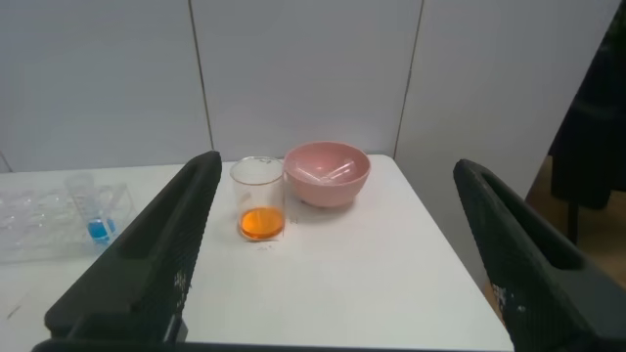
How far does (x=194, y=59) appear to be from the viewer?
562 mm

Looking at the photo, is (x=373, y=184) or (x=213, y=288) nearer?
(x=213, y=288)

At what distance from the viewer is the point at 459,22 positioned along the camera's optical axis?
0.591 m

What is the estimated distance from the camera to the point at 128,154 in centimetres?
64.2

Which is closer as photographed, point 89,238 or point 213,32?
point 89,238

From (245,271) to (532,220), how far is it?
1.308ft

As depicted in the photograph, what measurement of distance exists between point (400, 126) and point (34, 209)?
656 mm

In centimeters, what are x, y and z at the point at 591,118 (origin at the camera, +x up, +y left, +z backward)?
(17.4, -80.1, -89.7)

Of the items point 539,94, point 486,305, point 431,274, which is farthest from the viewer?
point 539,94

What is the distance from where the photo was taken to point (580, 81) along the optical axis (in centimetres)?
69.7

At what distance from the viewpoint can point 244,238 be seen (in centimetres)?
49.0

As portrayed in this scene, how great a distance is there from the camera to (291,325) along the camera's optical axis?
0.371m

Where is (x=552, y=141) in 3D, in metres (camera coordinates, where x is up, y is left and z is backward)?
(0.095, -0.598, -0.779)

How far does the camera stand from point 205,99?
60.4 centimetres

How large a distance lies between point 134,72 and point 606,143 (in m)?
1.202

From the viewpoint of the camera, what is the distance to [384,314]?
384mm

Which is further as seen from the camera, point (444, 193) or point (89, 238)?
point (444, 193)

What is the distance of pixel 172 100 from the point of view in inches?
23.41

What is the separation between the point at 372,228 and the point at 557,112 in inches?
22.69

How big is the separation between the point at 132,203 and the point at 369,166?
0.401 metres

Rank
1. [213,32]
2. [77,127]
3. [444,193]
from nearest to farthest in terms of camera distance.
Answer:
[213,32]
[77,127]
[444,193]

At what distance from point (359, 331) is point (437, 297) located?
0.116m

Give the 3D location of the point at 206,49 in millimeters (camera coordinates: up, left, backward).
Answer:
(229, 183, -556)
